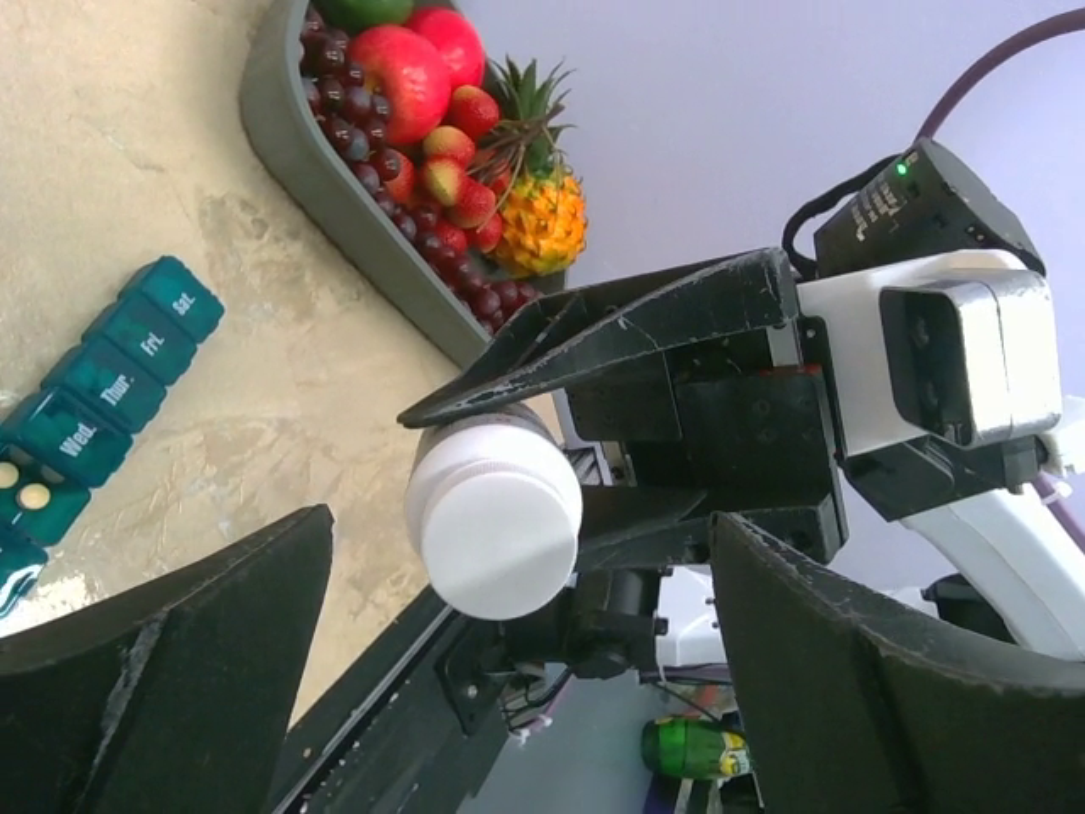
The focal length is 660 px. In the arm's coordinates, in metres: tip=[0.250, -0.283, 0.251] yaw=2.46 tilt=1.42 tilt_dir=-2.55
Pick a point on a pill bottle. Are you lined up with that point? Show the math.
Pill bottle: pixel (495, 501)
Where the gripper would land, going straight down: (436, 531)
Offset right in the picture ~ 0.007 m
Offset up in the picture ~ 0.008 m
Picture right, in the arm's axes = (cos(yaw), sin(yaw)) = (cos(2.46), sin(2.46)) = (-0.777, 0.630)
Picture up, in the arm's axes = (-sin(yaw), cos(yaw)) = (-0.630, -0.777)
Move = offset right * picture right + offset up * picture up = 0.007 * (-0.777, 0.630) + 0.008 * (-0.630, -0.777) = (-0.010, -0.002) m
Target = tip + move = (0.250, -0.283) + (-0.010, -0.002) = (0.240, -0.285) m
Distance to move = sqrt((-0.010)**2 + (-0.002)**2) = 0.010 m
Lined up (within 0.02 m)? 0.010 < 0.02, so yes
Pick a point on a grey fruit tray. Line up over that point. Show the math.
Grey fruit tray: pixel (292, 148)
Where the gripper would land, going straight down: (436, 531)
Offset right in the picture ~ 0.065 m (as if seen from straight overhead; perspective puts the point's pixel left of the landing spot)
Offset up in the picture ~ 0.256 m
Picture right, in the arm's axes = (cos(yaw), sin(yaw)) = (cos(2.46), sin(2.46)) = (-0.777, 0.630)
Picture up, in the arm's axes = (-sin(yaw), cos(yaw)) = (-0.630, -0.777)
Move = offset right * picture right + offset up * picture up = 0.065 * (-0.777, 0.630) + 0.256 * (-0.630, -0.777) = (-0.212, -0.158) m
Target = tip + move = (0.250, -0.283) + (-0.212, -0.158) = (0.038, -0.441) m
Distance to move = sqrt((-0.212)**2 + (-0.158)**2) = 0.264 m
Lined up to begin with (within 0.02 m)? 0.264 >= 0.02, so no
